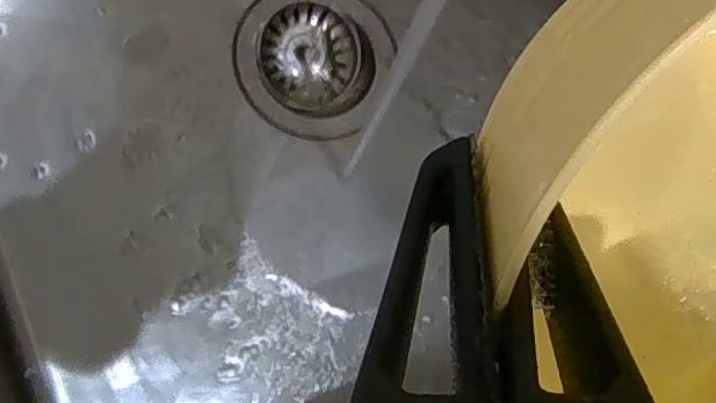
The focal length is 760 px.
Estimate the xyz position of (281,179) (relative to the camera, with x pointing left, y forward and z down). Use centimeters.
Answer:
(5.0, 51.2, -1.5)

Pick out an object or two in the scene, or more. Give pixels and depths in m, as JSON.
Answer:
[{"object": "drain", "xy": [313, 52], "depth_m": 0.535}]

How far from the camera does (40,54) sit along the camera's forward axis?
1.612 ft

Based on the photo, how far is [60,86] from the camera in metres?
0.491

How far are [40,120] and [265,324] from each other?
0.191m

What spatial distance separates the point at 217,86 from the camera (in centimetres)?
51.5

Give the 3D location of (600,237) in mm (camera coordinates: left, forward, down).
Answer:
(-52, 158, 8)

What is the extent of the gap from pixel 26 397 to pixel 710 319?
15.72 inches

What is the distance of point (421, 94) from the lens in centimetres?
54.2

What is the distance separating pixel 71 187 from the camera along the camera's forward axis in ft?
1.584

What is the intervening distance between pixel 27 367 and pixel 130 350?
0.059m

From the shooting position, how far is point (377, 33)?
1.793 feet

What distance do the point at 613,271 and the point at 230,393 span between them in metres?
0.360

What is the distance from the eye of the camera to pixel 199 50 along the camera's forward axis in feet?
1.695

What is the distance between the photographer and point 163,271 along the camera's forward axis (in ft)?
1.591
